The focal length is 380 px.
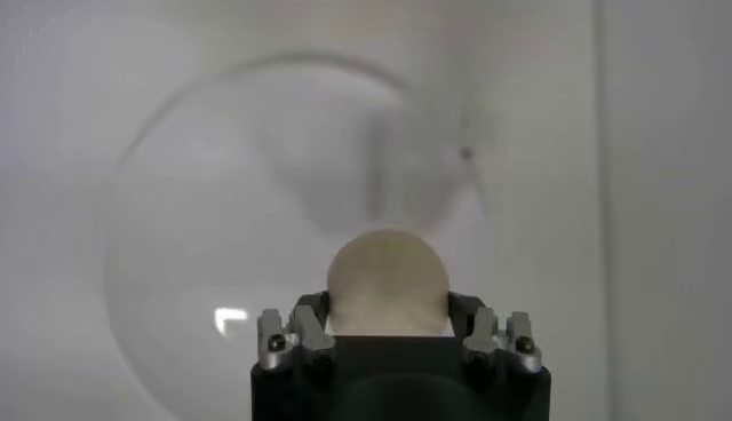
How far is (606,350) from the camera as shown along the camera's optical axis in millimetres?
379

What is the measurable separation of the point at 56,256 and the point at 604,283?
0.50 m

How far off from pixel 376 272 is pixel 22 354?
296 millimetres

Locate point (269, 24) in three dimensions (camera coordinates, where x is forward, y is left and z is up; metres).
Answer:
(0.329, 0.089, 0.165)

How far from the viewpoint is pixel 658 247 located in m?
0.33

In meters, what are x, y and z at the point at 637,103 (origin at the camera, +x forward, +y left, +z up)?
(0.347, -0.250, 0.102)

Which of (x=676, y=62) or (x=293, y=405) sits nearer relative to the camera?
(x=293, y=405)

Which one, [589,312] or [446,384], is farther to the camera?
[589,312]

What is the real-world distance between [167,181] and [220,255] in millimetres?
73

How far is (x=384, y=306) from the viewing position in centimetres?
21.8

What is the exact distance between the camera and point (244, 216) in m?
0.32

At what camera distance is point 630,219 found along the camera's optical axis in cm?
35.9

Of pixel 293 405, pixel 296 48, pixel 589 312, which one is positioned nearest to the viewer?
pixel 293 405

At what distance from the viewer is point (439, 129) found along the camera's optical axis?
350 millimetres

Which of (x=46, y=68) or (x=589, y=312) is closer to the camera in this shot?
(x=46, y=68)

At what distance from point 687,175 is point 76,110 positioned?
0.50 metres

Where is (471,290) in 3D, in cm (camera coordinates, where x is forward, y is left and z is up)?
(33.9, -9.2, -7.0)

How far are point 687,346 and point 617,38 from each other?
0.953ft

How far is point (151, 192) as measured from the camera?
29.6 cm

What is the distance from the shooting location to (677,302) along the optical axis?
0.32 metres

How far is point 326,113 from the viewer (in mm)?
321

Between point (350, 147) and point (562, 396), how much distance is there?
320 millimetres

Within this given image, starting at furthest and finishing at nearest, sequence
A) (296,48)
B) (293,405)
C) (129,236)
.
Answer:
1. (296,48)
2. (129,236)
3. (293,405)
